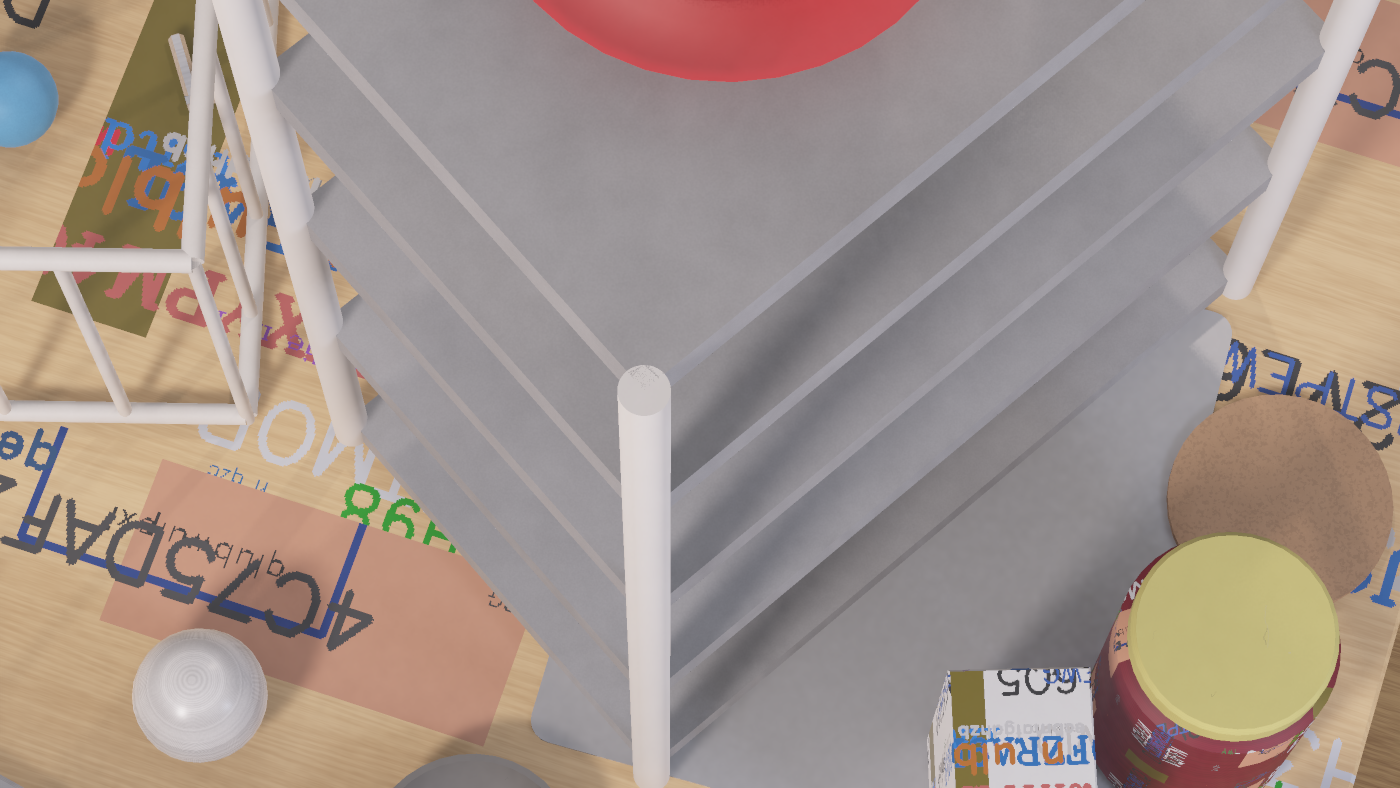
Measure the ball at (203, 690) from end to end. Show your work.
Actual size ≈ 5.6 cm
Edges: (152, 743), (247, 647)
Size in the image = √((247 - 152)² + (743 - 647)²) = 135 px
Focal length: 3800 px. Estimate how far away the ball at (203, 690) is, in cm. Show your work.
Distance from the camera = focal length · actual size / size in the image = 3800 · 5.6 / 135 = 157.6 cm
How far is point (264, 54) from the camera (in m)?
1.254
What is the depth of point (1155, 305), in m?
1.675
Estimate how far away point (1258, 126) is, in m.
1.720
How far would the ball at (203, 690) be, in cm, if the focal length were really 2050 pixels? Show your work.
Distance from the camera = focal length · actual size / size in the image = 2050 · 5.6 / 135 = 85.0 cm
